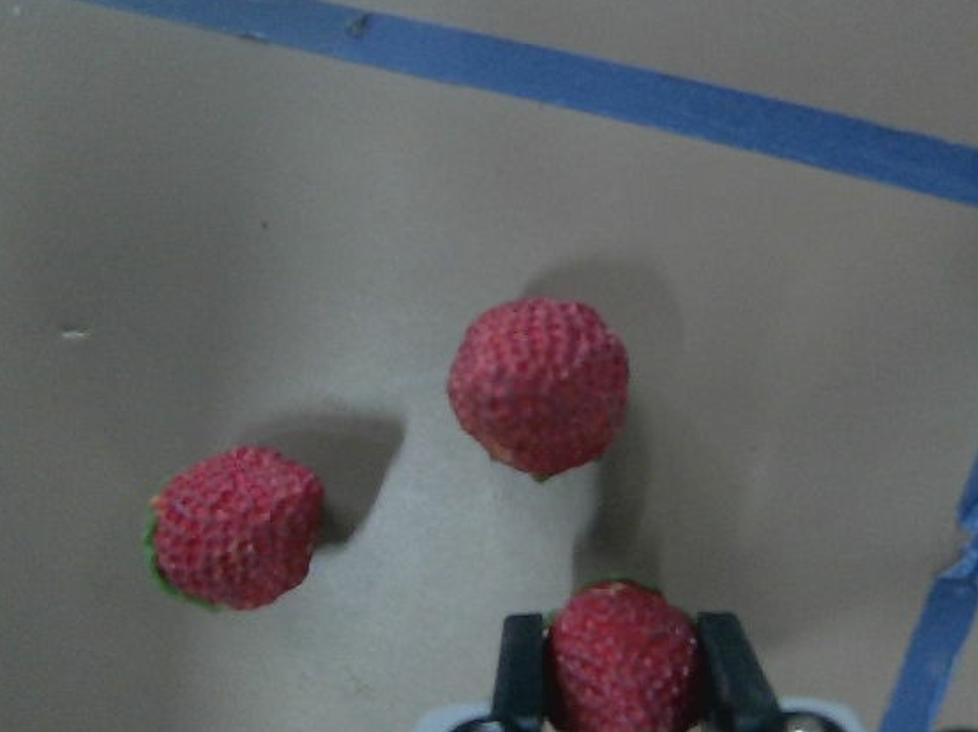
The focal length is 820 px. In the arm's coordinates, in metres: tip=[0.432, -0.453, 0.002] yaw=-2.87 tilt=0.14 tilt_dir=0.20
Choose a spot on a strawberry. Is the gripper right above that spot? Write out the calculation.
Strawberry: at (624, 651)
Spot straight below the gripper: (620, 666)
Offset right in the picture ~ 0.002 m
Offset up in the picture ~ 0.012 m
Picture right, in the arm's axes = (cos(yaw), sin(yaw)) = (cos(-2.87), sin(-2.87)) = (-0.963, -0.268)
Picture up, in the arm's axes = (-sin(yaw), cos(yaw)) = (0.268, -0.963)
Move = offset right * picture right + offset up * picture up = 0.002 * (-0.963, -0.268) + 0.012 * (0.268, -0.963) = (0.001, -0.012) m
New position = tip + move = (0.432, -0.453) + (0.001, -0.012) = (0.433, -0.465) m
Distance to move = sqrt(0.001**2 + (-0.012)**2) = 0.012 m
Lined up (within 0.02 m)? 0.012 < 0.02, so yes
